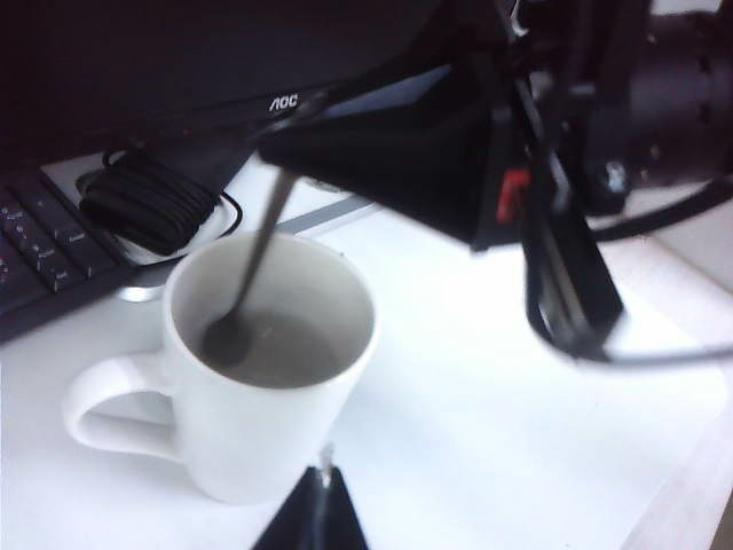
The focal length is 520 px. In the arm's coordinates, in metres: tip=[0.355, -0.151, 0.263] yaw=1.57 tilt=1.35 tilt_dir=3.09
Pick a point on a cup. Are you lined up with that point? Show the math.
Cup: pixel (268, 401)
Going straight down, the gripper lands: below the image
Error right in the image ≈ -0.013 m
Error up in the image ≈ 0.057 m
Image right, in the arm's axes = (cos(yaw), sin(yaw)) = (cos(1.57), sin(1.57)) = (0.001, 1.000)
Image up, in the arm's axes = (-sin(yaw), cos(yaw)) = (-1.000, 0.001)
Move = error right × image right + error up × image up = -0.013 × (0.001, 1.000) + 0.057 × (-1.000, 0.001) = (-0.057, -0.013) m
Target = tip + move = (0.355, -0.151) + (-0.057, -0.013) = (0.298, -0.164) m
Length of the move = √((-0.057)² + (-0.013)²) = 0.058 m
Lined up (within 0.02 m)? 0.058 ≥ 0.02, so no
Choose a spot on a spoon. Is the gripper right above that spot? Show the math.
Spoon: pixel (259, 259)
Going straight down, the gripper lands: below the image
Error right in the image ≈ -0.028 m
Error up in the image ≈ 0.126 m
Image right, in the arm's axes = (cos(yaw), sin(yaw)) = (cos(1.57), sin(1.57)) = (0.001, 1.000)
Image up, in the arm's axes = (-sin(yaw), cos(yaw)) = (-1.000, 0.001)
Move = error right × image right + error up × image up = -0.028 × (0.001, 1.000) + 0.126 × (-1.000, 0.001) = (-0.126, -0.028) m
Target = tip + move = (0.355, -0.151) + (-0.126, -0.028) = (0.229, -0.179) m
Length of the move = √((-0.126)² + (-0.028)²) = 0.129 m
Lined up (within 0.02 m)? 0.129 ≥ 0.02, so no
